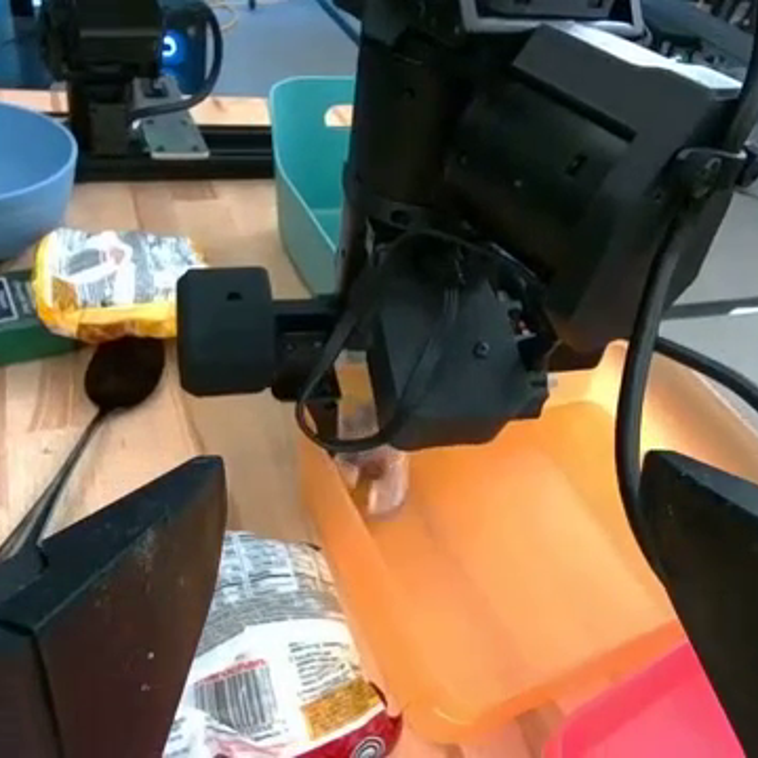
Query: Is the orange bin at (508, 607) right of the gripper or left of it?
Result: Right.
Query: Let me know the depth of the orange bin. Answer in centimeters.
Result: 36.1 cm.
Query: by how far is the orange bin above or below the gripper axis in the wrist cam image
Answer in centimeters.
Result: Down: 18.6 cm.
